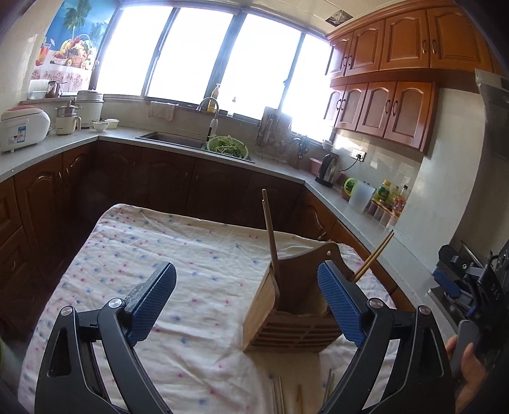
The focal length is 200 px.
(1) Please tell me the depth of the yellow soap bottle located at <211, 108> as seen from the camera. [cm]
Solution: approximately 147.2 centimeters
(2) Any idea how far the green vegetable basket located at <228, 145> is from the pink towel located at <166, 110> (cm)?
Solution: approximately 65.5 centimeters
